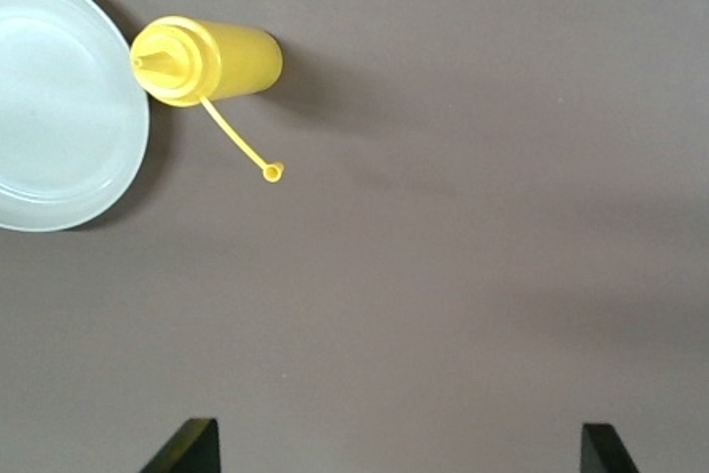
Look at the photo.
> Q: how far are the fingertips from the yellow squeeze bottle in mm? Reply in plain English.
About 242 mm straight-line.
